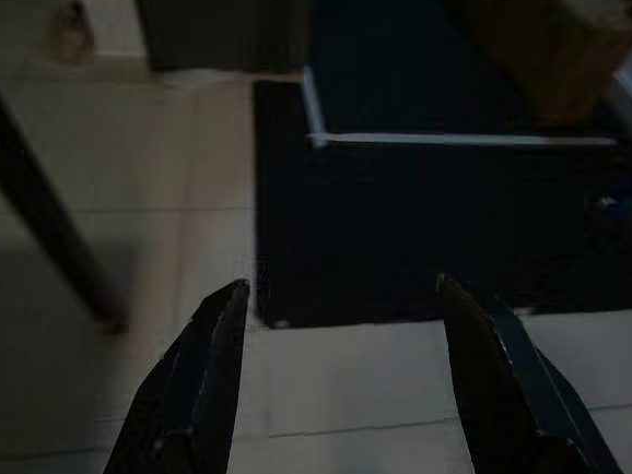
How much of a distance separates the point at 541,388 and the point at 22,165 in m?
0.562

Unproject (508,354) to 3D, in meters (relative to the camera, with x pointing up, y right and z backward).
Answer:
(-0.020, 0.033, -0.077)

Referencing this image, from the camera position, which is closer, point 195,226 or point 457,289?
point 457,289

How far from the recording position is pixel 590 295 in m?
0.986

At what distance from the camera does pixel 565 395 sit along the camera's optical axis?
0.072 metres

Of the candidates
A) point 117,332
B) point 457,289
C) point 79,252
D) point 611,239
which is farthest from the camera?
point 611,239

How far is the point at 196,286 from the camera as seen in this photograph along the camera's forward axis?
35.97 inches

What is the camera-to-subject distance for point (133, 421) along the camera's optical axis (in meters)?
0.070

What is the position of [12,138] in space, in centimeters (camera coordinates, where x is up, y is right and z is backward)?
(10.5, -32.2, -46.0)

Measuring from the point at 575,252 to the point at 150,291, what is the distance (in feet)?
3.191

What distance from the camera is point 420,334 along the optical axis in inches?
35.30

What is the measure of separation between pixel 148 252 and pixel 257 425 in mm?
433

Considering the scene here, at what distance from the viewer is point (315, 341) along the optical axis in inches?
34.23

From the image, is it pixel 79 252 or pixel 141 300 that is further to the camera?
pixel 141 300

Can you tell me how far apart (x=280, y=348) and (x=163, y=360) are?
799mm

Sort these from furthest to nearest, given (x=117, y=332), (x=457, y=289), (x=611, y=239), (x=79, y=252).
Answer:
(x=611, y=239)
(x=117, y=332)
(x=79, y=252)
(x=457, y=289)

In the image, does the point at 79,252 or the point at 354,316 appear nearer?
the point at 79,252

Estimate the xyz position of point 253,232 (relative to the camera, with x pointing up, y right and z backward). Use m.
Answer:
(0.011, -0.144, -1.010)

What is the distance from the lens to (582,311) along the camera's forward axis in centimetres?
95.7

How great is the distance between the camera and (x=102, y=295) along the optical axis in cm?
74.0

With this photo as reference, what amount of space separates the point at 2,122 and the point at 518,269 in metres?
0.986

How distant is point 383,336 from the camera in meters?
0.888

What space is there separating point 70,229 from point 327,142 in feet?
2.501
